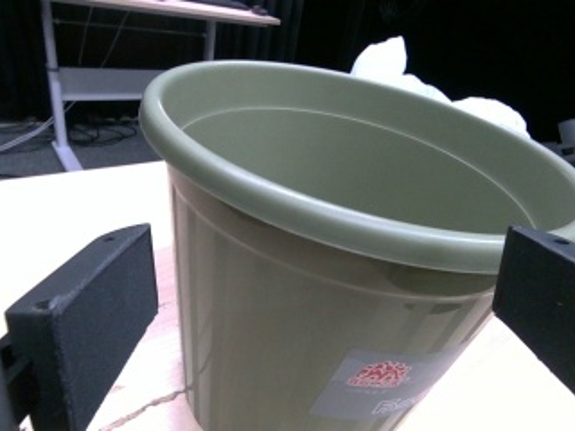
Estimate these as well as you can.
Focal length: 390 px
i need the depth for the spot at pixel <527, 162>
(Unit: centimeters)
20.4 centimeters.
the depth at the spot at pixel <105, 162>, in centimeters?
187.9 centimeters.
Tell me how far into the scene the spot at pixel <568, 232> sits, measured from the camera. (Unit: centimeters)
12.2 centimeters.
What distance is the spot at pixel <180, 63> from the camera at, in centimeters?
207.5 centimeters.
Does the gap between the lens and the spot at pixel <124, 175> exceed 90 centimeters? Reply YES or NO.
NO.
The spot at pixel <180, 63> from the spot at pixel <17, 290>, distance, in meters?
1.989 meters.
